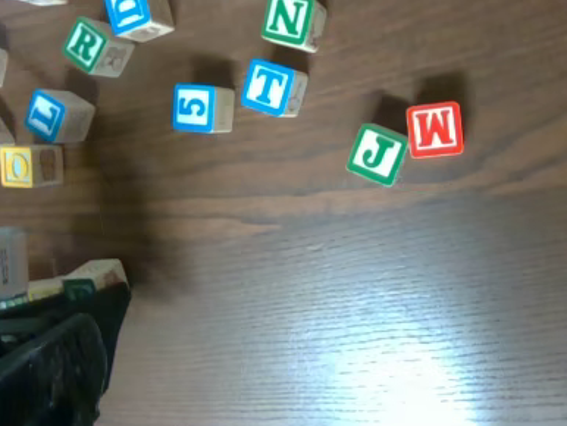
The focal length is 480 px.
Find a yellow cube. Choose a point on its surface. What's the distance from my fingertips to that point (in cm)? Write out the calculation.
Where the fingertips would meet: pixel (329, 342), depth ≈ 9.5 cm
Yellow cube: pixel (33, 163), depth ≈ 35.2 cm
Forward = object depth - fingertip depth = 35.2 - 9.5 = 25.7 cm
Right of the fingertips ≈ -22.1 cm
Down from the fingertips ≈ -3.8 cm
Distance = √(forward² + right² + down²) = √(25.7² + (-22.1)² + (-3.8)²) = 34.1 cm
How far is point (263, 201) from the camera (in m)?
0.339
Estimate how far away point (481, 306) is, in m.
0.308
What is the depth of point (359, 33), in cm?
31.1
